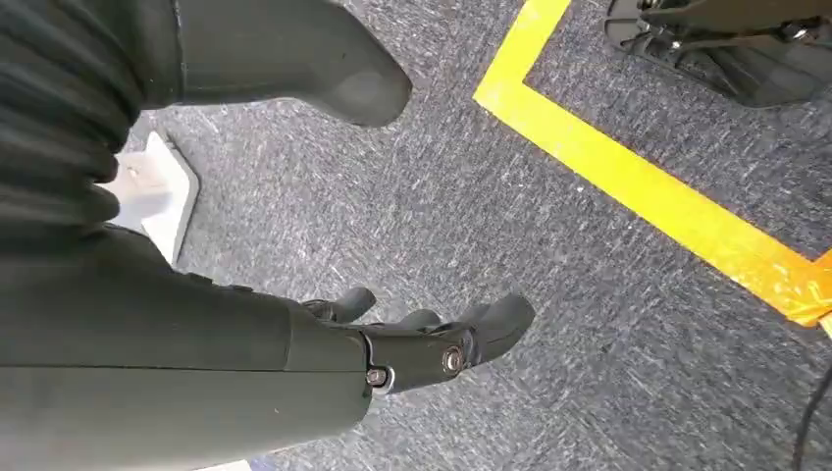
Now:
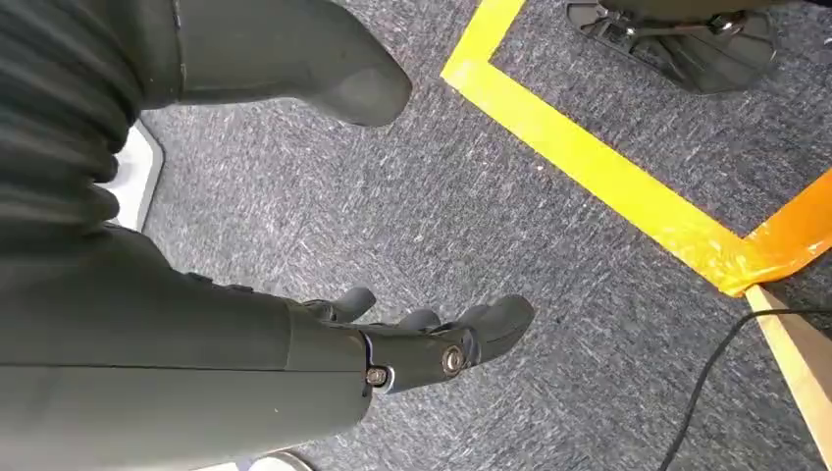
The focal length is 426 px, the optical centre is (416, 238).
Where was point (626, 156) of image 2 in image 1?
[674, 175]
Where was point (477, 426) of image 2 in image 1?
[518, 461]
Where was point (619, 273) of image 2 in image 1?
[671, 299]
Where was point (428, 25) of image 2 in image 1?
[459, 48]
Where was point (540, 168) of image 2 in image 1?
[580, 189]
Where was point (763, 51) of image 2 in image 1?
[826, 60]
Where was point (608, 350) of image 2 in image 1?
[661, 382]
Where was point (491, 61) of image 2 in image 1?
[525, 81]
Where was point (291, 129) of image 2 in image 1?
[323, 155]
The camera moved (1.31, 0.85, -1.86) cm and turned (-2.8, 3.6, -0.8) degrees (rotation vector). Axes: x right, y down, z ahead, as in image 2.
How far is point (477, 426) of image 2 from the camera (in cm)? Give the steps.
Match in image 1: (518, 461)
Lens distortion: small
With the camera's turn undone = (518, 461) rotated by (2.8, -3.6, 0.8) degrees = (485, 434)
Shift in x = 485 - 477 = 8 px, too small to triangulate
Estimated depth ≈ 79.9 cm
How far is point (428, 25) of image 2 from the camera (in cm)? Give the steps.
Match in image 1: (459, 48)
Lens distortion: small
With the camera's turn undone = (459, 48) rotated by (2.8, -3.6, 0.8) degrees = (436, 24)
Shift in x = 436 - 428 = 8 px, too small to triangulate
Estimated depth ≈ 72.4 cm
